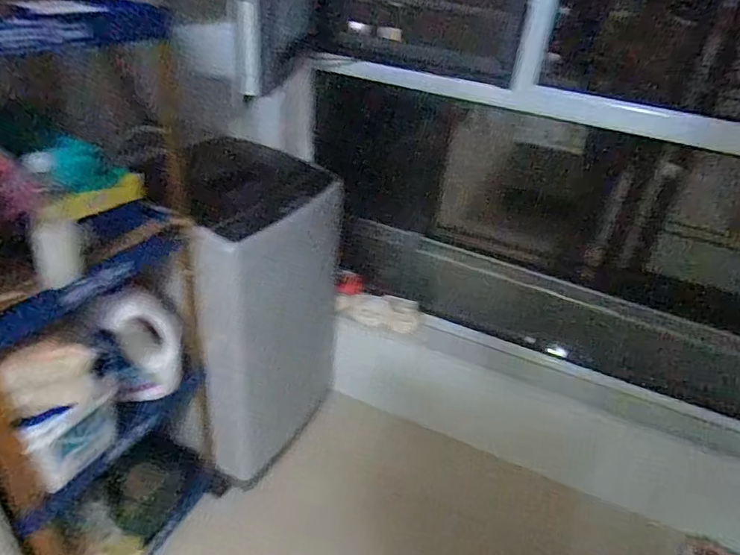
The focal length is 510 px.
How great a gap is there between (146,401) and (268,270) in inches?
16.48

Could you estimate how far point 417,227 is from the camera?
164.0 centimetres

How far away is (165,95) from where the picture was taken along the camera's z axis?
1030 mm

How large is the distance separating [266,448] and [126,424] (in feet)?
1.698

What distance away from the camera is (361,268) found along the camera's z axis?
5.444 ft

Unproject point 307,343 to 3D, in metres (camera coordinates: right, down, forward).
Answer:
(-0.195, 0.206, 1.608)

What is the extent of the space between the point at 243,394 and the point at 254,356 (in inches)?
4.31

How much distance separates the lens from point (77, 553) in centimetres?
107.5

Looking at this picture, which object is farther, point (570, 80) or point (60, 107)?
point (570, 80)

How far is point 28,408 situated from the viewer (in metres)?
0.851

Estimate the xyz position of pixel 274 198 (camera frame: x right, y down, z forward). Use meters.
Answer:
(-0.235, -0.194, 1.267)

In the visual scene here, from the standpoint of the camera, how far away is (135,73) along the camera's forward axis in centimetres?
95.7

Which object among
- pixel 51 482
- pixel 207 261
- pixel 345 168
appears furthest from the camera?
pixel 345 168

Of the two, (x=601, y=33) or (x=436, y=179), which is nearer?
(x=601, y=33)

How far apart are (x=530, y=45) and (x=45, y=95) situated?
40.81 inches

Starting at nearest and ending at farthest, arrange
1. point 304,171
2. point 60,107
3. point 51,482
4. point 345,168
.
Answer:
point 60,107
point 51,482
point 304,171
point 345,168

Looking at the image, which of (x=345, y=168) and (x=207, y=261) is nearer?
(x=207, y=261)

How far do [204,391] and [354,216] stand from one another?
26.87 inches

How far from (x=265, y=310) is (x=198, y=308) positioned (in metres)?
0.191

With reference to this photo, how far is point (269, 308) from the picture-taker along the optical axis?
1367 millimetres

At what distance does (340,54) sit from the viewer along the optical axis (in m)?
1.437

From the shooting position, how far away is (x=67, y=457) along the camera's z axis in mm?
965

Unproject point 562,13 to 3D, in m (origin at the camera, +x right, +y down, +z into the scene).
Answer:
(0.473, -0.647, 1.261)
